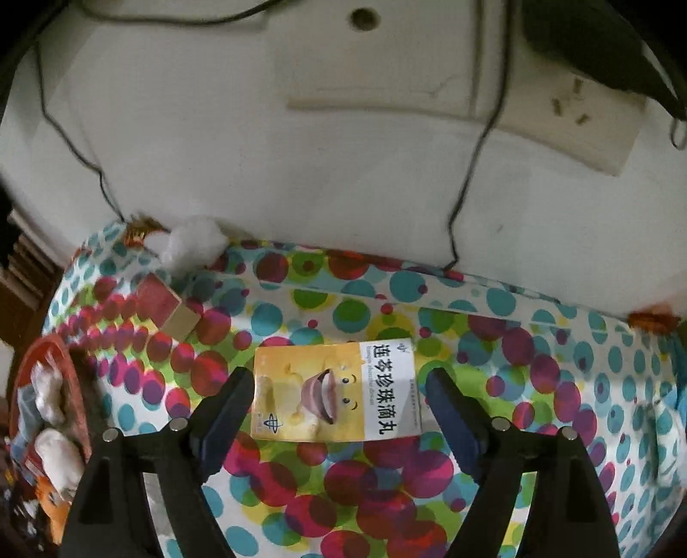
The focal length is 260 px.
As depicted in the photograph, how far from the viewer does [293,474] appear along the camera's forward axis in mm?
127

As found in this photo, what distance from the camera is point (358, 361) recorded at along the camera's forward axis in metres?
0.128

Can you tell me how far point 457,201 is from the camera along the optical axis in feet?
0.420

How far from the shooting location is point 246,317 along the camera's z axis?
18.3 centimetres

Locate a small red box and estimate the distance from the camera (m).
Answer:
(165,306), 0.163 m

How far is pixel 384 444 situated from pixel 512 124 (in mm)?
173

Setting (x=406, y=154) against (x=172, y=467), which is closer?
(x=172, y=467)

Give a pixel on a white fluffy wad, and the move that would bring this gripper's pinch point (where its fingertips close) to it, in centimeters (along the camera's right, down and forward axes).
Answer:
[193,244], offset (-12.0, -8.0, 6.1)

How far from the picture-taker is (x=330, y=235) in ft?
0.619

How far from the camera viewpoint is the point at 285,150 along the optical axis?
0.131m

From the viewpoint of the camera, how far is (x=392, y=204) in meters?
0.146

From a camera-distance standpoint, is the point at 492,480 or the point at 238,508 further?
the point at 238,508

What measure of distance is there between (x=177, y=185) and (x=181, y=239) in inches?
1.87

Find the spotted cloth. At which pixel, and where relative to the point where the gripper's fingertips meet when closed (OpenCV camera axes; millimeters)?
[386,476], offset (26, 64, -7)

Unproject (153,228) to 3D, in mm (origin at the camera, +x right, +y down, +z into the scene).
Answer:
(-212, -78, 240)

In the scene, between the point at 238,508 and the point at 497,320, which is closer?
the point at 238,508

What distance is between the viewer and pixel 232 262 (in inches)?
8.28

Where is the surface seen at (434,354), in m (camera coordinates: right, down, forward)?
(0.060, 0.036, 0.154)

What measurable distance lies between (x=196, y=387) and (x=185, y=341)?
3.9cm

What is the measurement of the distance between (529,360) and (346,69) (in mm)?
195
